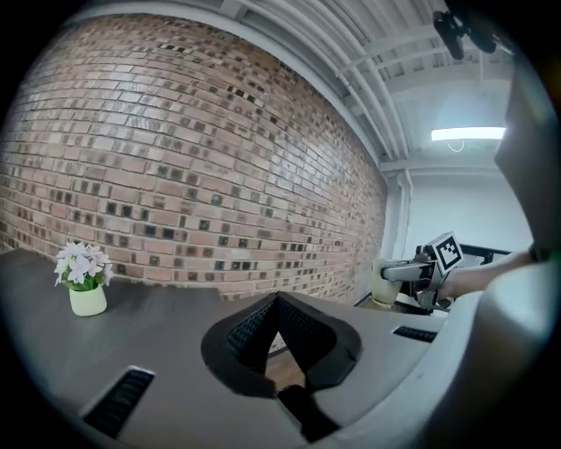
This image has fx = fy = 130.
The red-brown brick wall @ [192, 175] is at a depth of 0.476 metres.
The depth at the surface at [165, 170] is 0.409 metres.
Looking at the surface at [193, 174] and the surface at [243, 266], the camera sits closer to the surface at [193, 174].
From the lens, the surface at [308, 212] is about 0.892 metres away.
By my estimate, the surface at [250, 134] is 0.599 metres from the camera.
Measured from the camera, the surface at [246, 246] sits behind the surface at [209, 230] by 0.109 metres.
